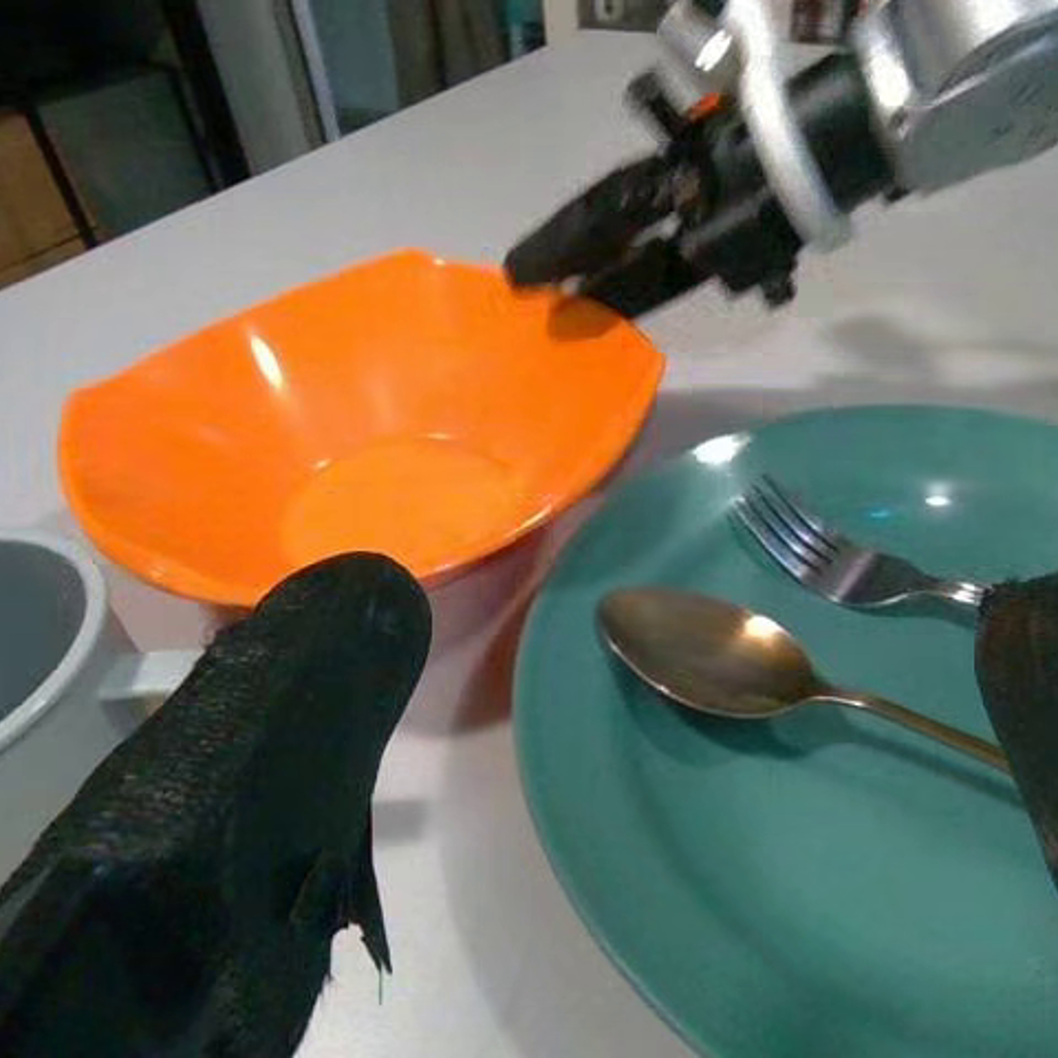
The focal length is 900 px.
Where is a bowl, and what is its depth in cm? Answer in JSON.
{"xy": [408, 408], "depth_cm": 35.5}
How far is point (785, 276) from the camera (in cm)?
28.3
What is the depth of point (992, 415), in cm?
30.4
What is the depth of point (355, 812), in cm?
8.1
